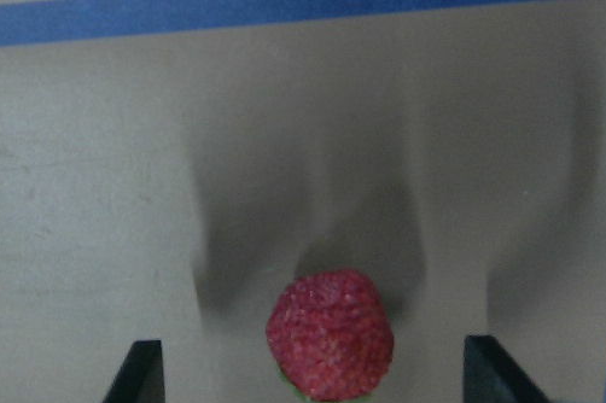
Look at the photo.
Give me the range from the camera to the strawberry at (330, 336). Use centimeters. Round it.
13 centimeters
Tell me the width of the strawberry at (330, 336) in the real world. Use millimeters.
29 millimeters
